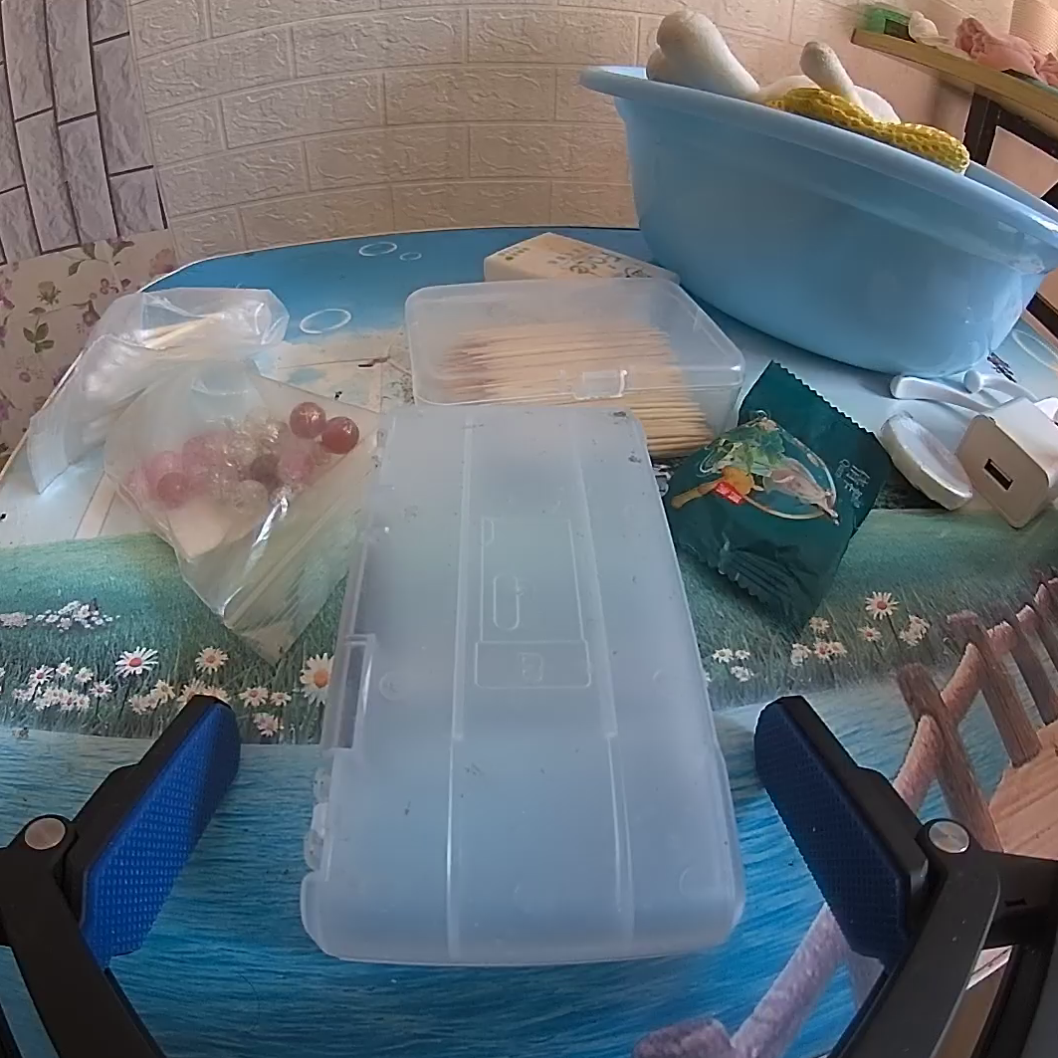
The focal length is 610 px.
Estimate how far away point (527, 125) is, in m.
0.61
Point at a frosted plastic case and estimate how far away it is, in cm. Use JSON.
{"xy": [521, 793], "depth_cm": 7.7}
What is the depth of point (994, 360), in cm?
24.3
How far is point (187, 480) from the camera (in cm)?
14.7
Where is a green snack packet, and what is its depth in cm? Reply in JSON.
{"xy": [769, 506], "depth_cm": 14.2}
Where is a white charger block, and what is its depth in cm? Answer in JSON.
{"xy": [1018, 461], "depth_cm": 14.6}
